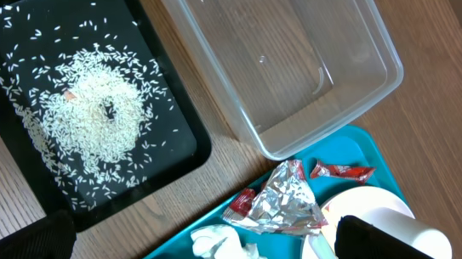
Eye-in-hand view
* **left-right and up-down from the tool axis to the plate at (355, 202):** 8 in right and 7 in down
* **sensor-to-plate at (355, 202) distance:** 15 in
